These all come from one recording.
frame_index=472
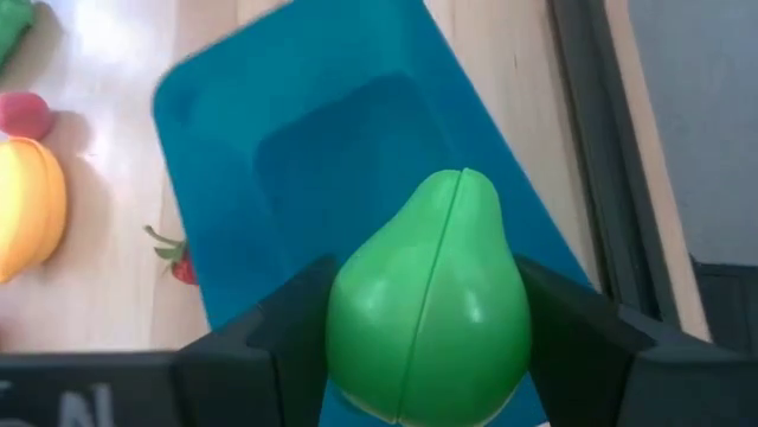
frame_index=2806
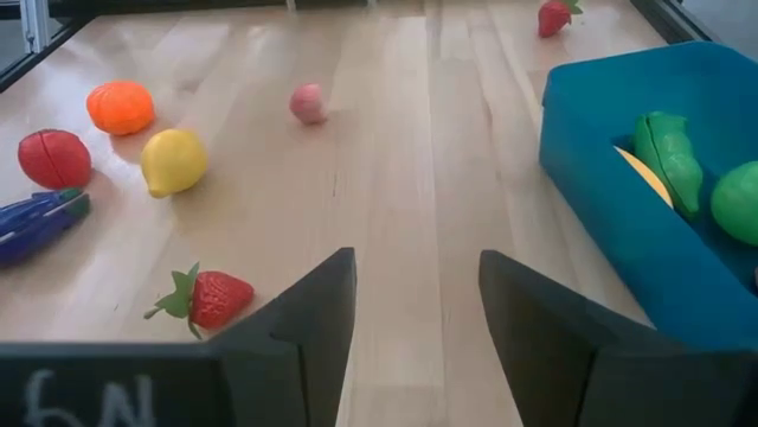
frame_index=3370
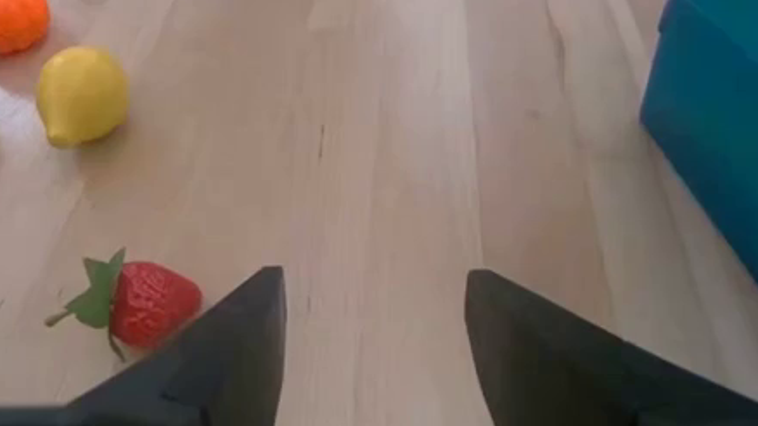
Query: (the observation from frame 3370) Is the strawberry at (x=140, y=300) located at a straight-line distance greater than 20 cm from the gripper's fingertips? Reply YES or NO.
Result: NO.
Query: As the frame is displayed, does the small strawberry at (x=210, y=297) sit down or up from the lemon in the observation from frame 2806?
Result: Down.
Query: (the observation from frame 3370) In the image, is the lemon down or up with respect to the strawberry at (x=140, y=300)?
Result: Up.
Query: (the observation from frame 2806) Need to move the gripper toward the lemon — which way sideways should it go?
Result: Left.
